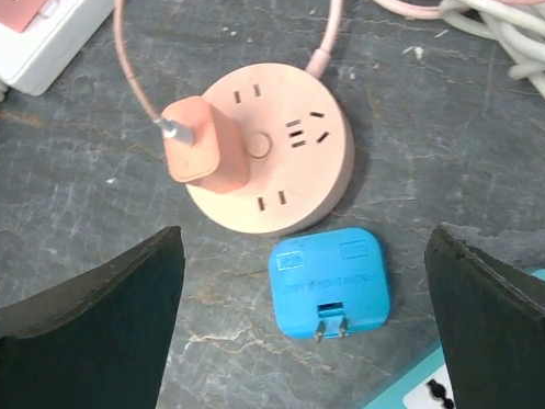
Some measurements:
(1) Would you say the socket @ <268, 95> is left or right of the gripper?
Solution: left
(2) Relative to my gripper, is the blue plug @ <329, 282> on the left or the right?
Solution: right
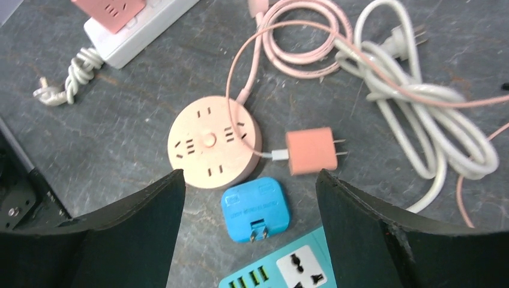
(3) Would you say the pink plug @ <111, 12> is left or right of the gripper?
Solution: left
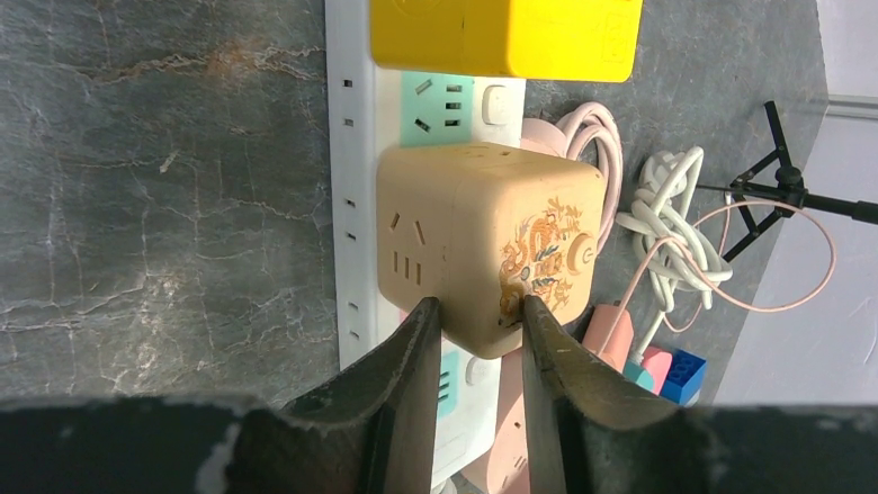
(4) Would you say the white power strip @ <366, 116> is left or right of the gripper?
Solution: left
